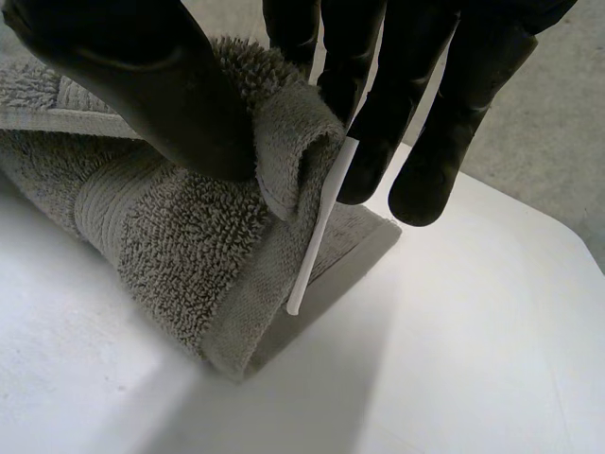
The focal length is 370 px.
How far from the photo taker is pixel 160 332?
18.5 centimetres

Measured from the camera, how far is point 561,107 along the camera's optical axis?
1.804 feet

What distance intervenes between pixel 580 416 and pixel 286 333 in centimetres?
20.2

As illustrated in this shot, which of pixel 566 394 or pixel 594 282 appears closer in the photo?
pixel 566 394

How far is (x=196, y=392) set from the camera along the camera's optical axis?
16.7cm

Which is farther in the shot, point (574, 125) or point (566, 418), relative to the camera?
point (574, 125)

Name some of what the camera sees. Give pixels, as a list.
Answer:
- white label (321, 228)

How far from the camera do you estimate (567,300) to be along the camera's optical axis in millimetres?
374

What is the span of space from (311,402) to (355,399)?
0.083 ft

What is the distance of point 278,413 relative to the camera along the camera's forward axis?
0.172 m

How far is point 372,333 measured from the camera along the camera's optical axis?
235 millimetres

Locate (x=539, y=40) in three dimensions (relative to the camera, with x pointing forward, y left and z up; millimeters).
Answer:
(528, -344, 263)

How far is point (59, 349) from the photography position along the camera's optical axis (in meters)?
0.160

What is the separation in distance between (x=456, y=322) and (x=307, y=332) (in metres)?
0.125

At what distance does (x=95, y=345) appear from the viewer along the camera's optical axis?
0.168 meters

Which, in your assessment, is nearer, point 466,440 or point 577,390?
point 466,440

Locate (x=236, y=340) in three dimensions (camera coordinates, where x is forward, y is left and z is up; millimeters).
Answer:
(140, 23, -44)

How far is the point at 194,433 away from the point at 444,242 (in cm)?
30.3
